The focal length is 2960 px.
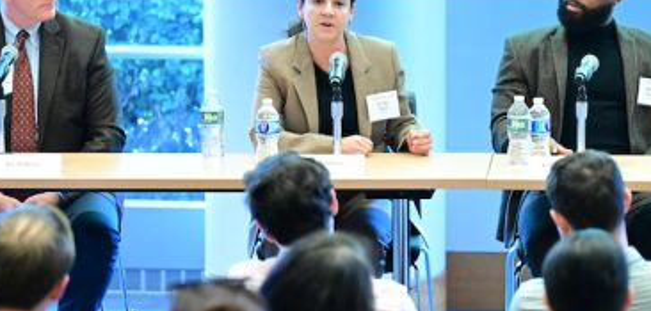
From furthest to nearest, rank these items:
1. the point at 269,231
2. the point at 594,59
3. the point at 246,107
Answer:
the point at 246,107 > the point at 594,59 > the point at 269,231

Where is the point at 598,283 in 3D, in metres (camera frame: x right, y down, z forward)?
(0.42, 0.20, 4.57)

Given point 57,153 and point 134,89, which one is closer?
point 57,153

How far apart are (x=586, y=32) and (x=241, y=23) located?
147 cm

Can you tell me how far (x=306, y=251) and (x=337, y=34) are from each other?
4696 mm

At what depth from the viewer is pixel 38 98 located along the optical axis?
9.16 m

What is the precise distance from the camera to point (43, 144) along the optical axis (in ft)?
30.2

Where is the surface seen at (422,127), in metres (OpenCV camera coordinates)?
(0.32, -0.09, 9.83)

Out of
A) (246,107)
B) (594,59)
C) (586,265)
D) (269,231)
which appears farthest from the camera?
(246,107)

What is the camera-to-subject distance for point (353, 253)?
4.44 meters

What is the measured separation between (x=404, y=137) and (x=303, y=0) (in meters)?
0.52

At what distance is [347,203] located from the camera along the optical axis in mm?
8828

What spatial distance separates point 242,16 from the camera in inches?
409

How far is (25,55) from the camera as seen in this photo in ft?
30.1

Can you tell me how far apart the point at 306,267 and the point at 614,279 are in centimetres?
51

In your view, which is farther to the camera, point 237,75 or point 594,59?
point 237,75

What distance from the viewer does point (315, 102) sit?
9.15 metres

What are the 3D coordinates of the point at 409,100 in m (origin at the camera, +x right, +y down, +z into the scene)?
(0.27, -0.17, 9.35)

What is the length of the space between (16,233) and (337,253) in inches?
23.6

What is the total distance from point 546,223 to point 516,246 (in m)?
0.29

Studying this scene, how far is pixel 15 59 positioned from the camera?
8943 mm

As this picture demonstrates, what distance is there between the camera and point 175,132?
40.6ft

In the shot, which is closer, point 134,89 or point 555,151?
point 555,151
